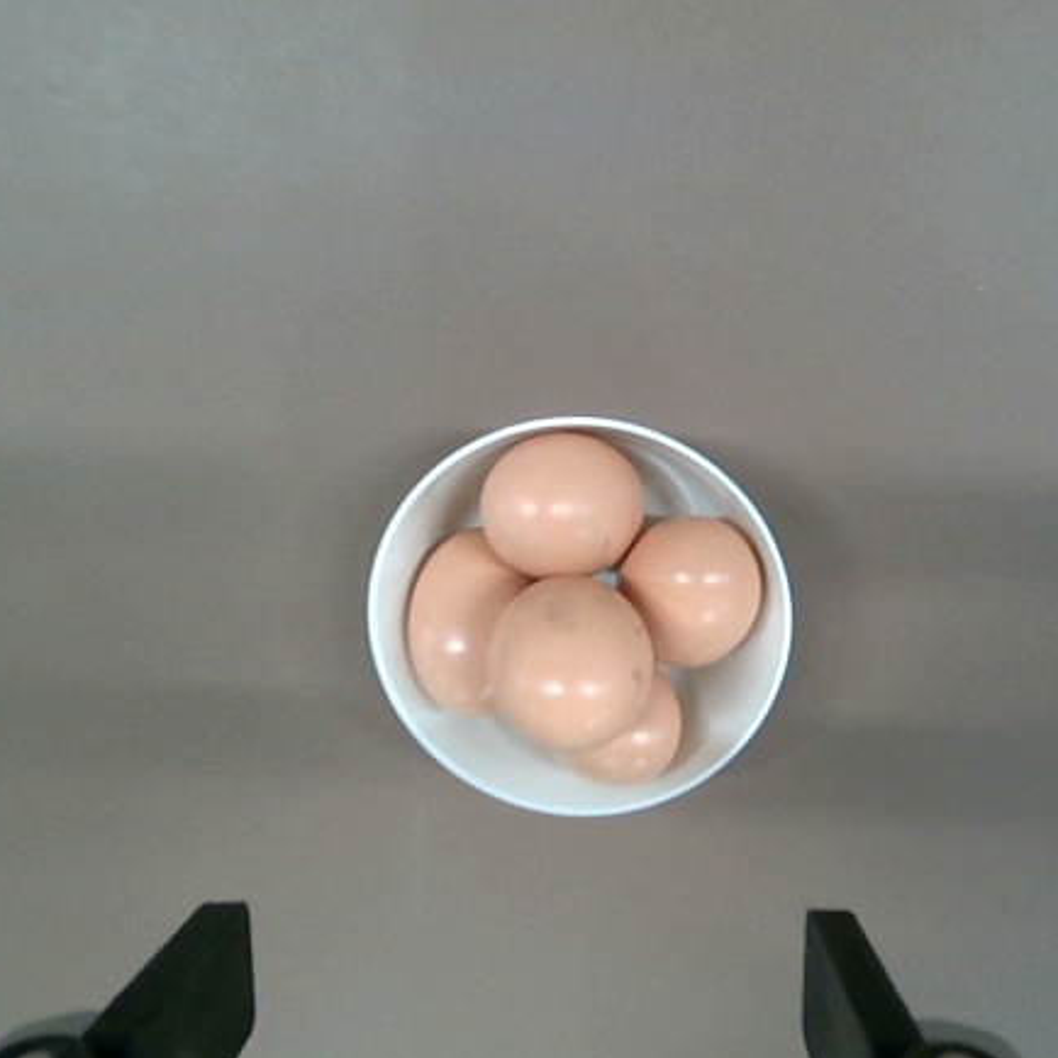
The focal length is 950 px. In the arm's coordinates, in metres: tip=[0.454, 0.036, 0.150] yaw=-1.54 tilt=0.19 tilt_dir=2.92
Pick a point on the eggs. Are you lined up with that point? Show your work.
Eggs: at (569, 661)
Going straight down, the gripper lands at: (566, 739)
Gap right in the picture ≈ 0.001 m
Gap up in the picture ≈ 0.020 m
Picture right, in the arm's axes = (cos(yaw), sin(yaw)) = (cos(-1.54), sin(-1.54)) = (0.031, -1.000)
Picture up, in the arm's axes = (-sin(yaw), cos(yaw)) = (1.000, 0.031)
Move = gap right · picture right + gap up · picture up = 0.001 · (0.031, -1.000) + 0.020 · (1.000, 0.031) = (0.020, 0.000) m
Goal = tip + move = (0.454, 0.036) + (0.020, 0.000) = (0.474, 0.036) m
Length of the move = √(0.020² + 0.000²) = 0.02000 m
Lined up (within 0.02 m)? 0.02000 ≥ 0.02, so no
